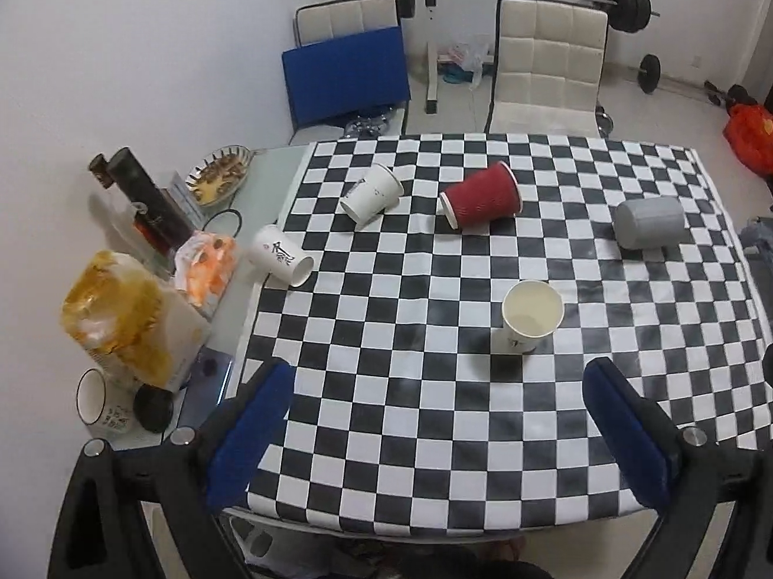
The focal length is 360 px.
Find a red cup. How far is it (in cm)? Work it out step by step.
Position in the image: (487, 196)
Opposite edges: (445, 214), (517, 184)
Size in the image = sqrt((517 - 445)^2 + (214 - 184)^2) = 78 px
Actual size: about 12.0 cm
Depth = focal length * actual size / size in the image = 360 * 12.0 / 78 = 55.4 cm
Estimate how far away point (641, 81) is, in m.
2.16
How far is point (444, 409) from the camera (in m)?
0.44
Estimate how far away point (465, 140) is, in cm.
72.1
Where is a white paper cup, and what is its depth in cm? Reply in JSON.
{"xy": [533, 307], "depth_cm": 42.9}
